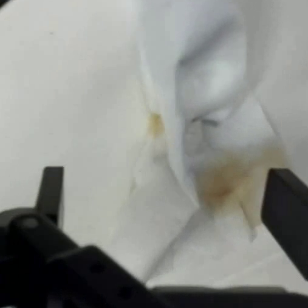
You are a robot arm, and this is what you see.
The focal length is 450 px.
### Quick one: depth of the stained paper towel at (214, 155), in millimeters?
224 mm.

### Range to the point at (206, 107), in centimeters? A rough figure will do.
21 cm.

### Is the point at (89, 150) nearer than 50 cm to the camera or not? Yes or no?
Yes.

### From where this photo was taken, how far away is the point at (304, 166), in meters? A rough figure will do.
0.24 m.

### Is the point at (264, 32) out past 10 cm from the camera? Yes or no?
Yes.

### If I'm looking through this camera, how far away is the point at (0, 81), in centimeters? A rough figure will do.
20 cm.

